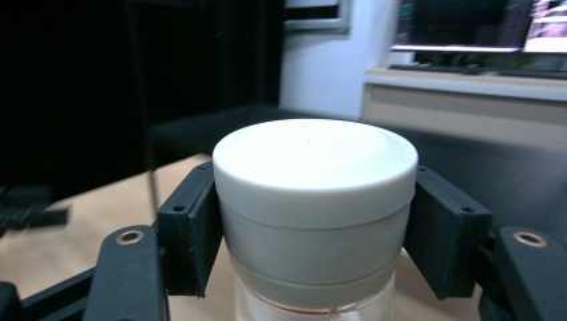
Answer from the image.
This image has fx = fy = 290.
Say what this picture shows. A robot-style gripper holds a container by its white lid in a blurry indoor room with screens in the background.
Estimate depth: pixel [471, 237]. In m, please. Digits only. 0.068
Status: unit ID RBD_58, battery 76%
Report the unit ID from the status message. RBD_58
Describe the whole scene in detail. A dark two-fingered gripper is closed around the white lid of a container that looks clear below, with a light tan surface beneath it. The background is blurry, with a black area on the left, a pale wall in the middle, and what look like monitors on a desk at the upper right.
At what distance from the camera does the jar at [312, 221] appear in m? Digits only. 0.065
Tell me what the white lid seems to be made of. Smooth white plastic
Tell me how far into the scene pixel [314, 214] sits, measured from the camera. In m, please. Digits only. 0.065
